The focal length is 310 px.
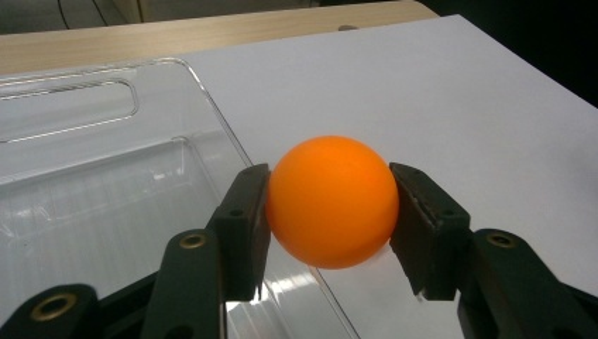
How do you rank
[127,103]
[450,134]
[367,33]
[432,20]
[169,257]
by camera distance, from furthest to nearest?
[432,20]
[367,33]
[450,134]
[127,103]
[169,257]

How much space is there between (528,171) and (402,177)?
342 millimetres

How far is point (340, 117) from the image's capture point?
1.062 ft

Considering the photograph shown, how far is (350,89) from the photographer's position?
0.357 meters

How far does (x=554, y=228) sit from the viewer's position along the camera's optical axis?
0.296 meters

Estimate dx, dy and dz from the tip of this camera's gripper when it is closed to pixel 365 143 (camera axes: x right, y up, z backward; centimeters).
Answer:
(5.8, 3.4, -19.5)

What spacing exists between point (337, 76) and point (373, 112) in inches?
2.54

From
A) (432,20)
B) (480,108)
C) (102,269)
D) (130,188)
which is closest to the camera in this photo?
(102,269)

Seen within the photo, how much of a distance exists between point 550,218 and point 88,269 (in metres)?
0.399

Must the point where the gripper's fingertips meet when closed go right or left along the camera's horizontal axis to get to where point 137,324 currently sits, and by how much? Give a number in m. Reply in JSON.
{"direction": "left", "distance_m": 0.042}

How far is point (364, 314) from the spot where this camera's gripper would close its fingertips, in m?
0.136

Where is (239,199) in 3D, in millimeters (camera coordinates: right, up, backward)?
(-16, -8, -79)

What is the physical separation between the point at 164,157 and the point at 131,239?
71mm

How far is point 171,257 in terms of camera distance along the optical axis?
0.062m

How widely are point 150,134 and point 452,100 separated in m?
0.354

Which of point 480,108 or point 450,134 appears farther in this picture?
point 480,108

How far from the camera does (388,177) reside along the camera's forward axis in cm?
7.8

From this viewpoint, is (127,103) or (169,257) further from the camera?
(127,103)

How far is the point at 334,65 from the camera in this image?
379mm

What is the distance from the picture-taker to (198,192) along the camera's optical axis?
235 mm

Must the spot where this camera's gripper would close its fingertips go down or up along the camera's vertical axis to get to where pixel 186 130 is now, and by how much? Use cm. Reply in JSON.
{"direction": "up", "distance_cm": 4.1}

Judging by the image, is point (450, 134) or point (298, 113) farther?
point (450, 134)

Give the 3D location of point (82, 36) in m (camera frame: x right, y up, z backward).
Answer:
(-0.248, 0.153, -0.347)

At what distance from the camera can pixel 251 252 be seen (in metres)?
0.072

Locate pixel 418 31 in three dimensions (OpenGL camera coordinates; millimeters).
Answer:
(192, 223, -492)

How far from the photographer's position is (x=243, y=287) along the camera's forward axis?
0.241 feet

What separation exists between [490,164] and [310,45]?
25.5 cm
